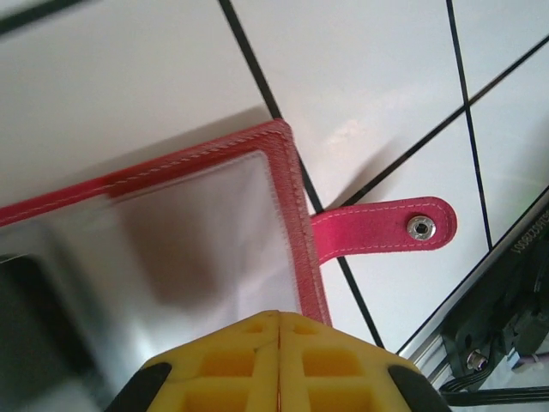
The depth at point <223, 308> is 118 mm.
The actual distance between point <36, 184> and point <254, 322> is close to 65 mm.
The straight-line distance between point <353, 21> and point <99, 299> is 126 mm.
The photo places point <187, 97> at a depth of 100 mm.
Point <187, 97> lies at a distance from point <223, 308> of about 70 mm.
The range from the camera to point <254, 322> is 84 mm.
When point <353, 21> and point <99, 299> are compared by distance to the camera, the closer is point <99, 299>.
